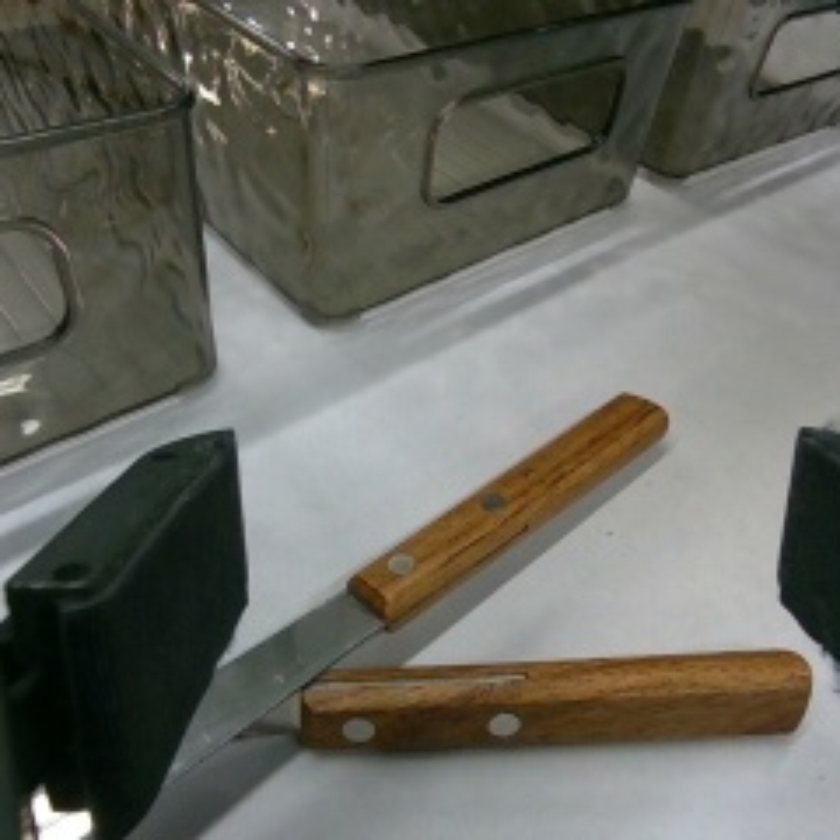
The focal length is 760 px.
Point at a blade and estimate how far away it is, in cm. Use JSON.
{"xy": [288, 659], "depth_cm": 14.1}
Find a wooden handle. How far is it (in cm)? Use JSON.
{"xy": [414, 572], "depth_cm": 15.4}
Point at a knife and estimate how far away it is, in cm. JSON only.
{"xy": [456, 544], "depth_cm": 16.0}
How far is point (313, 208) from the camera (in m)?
0.199
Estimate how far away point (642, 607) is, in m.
0.172
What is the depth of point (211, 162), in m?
0.227
